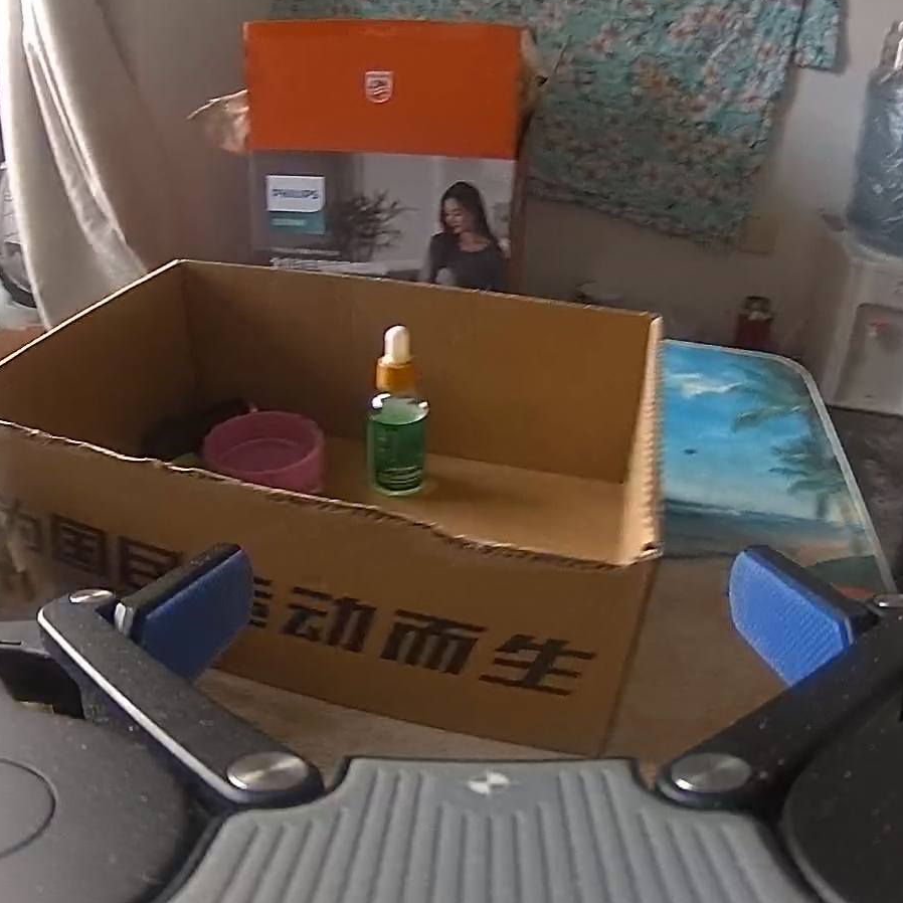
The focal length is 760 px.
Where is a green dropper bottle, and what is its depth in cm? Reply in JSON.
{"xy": [396, 436], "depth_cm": 42.8}
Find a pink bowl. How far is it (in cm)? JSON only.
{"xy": [265, 452], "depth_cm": 45.8}
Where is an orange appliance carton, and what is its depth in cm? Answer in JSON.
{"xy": [384, 165], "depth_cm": 116.7}
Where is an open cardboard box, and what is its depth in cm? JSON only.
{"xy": [319, 627], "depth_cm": 28.1}
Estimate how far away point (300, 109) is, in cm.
112.6
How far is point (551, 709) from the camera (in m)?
0.275
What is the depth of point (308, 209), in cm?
121.3
